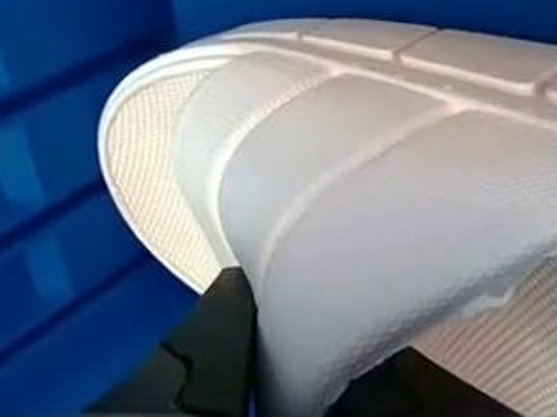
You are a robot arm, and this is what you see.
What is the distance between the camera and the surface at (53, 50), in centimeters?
approx. 13.2 centimeters

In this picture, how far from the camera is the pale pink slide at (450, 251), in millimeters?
approx. 76 millimeters

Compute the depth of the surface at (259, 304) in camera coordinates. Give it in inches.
approx. 3.5 inches

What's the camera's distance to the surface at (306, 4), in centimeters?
approx. 13.2 centimeters

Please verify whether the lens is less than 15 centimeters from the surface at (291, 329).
yes

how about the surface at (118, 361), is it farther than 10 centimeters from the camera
yes

